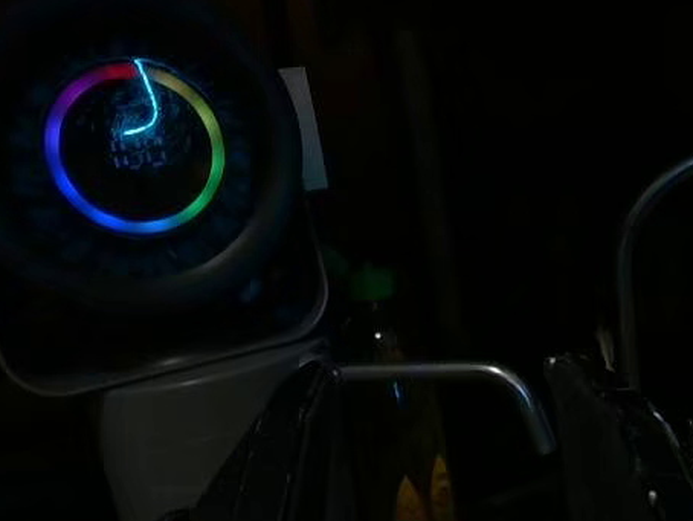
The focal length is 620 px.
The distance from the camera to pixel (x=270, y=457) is 8.0 cm.
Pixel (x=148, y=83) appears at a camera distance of 29.3 cm.
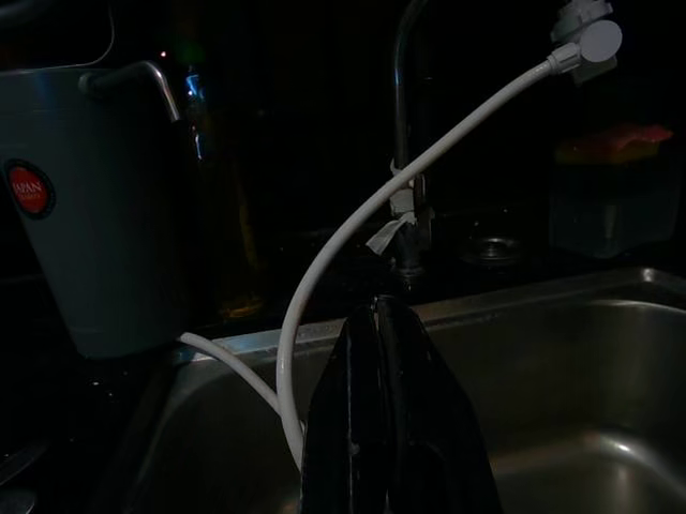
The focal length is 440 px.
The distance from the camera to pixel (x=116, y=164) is 35.2 cm.
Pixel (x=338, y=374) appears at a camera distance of 7.9 cm.
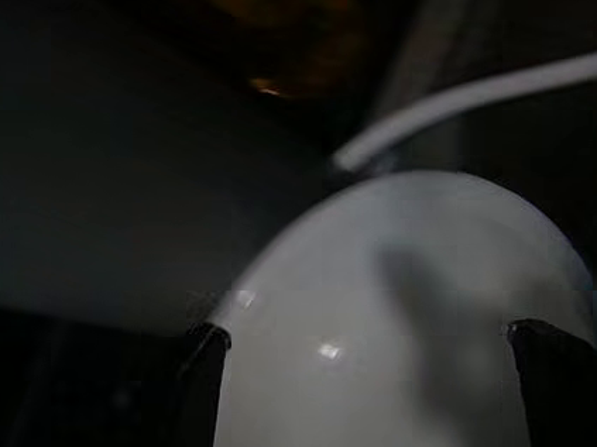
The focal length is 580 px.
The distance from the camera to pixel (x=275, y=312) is 17.8 cm.
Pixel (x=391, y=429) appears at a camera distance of 16.9 cm.
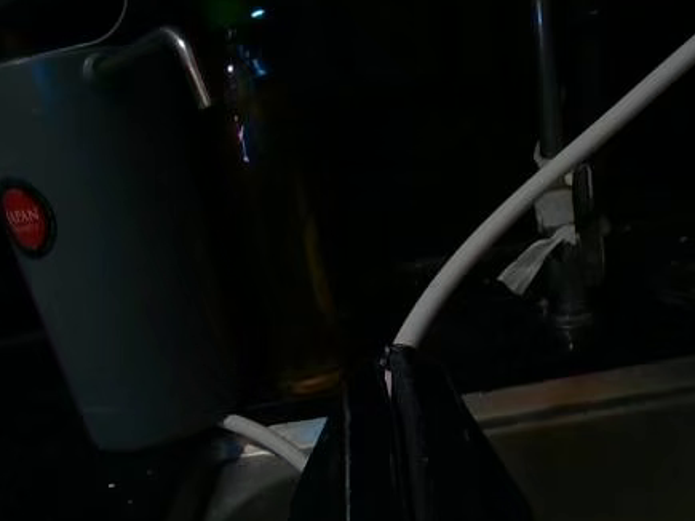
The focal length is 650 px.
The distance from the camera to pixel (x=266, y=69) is 41.7 cm.
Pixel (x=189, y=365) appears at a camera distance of 41.3 cm.
